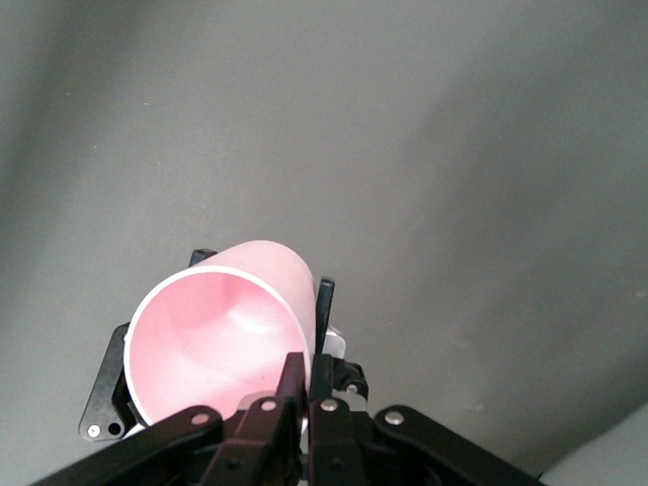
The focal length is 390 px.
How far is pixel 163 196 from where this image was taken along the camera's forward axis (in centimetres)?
58.1

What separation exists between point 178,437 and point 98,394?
16.0 cm

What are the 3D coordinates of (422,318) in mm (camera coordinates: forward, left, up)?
(635, -156, -120)

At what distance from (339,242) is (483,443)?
0.485 m

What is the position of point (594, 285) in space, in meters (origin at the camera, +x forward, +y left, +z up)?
(0.600, -0.414, -0.063)

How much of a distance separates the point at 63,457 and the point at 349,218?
0.777 m

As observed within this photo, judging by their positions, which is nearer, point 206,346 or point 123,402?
point 206,346

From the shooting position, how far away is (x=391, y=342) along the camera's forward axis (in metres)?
0.655

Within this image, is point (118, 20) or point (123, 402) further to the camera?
point (118, 20)

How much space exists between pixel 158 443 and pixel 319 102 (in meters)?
0.489

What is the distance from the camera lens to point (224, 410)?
18.8 centimetres

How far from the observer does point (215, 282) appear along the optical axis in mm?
223

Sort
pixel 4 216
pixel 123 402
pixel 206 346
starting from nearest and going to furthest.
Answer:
pixel 206 346 → pixel 123 402 → pixel 4 216

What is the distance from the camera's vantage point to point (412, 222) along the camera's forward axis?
579 millimetres

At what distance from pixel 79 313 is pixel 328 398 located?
2.265ft

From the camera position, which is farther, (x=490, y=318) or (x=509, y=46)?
(x=490, y=318)

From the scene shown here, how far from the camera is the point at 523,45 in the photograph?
48.7cm

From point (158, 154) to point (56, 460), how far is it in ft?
2.300

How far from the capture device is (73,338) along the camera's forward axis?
68.4 centimetres

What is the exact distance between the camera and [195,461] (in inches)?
4.19

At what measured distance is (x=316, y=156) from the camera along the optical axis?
21.70 inches

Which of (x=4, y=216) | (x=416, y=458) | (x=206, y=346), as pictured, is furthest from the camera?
(x=4, y=216)

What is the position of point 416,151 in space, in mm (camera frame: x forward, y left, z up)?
(542, -124, 129)
